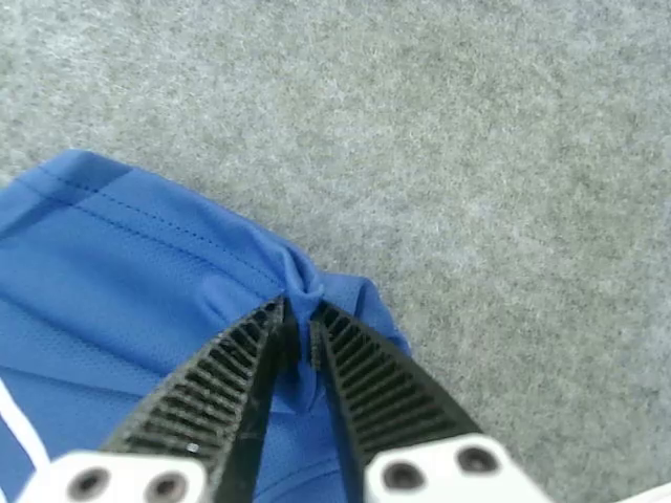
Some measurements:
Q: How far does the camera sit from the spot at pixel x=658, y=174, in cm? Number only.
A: 18
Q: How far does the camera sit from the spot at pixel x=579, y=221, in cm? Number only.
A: 17
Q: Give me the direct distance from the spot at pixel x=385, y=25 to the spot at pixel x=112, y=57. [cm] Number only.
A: 10
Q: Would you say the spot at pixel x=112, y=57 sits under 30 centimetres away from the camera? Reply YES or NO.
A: YES.
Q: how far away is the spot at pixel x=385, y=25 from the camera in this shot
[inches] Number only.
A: 7
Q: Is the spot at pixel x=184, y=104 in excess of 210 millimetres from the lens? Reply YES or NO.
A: NO.
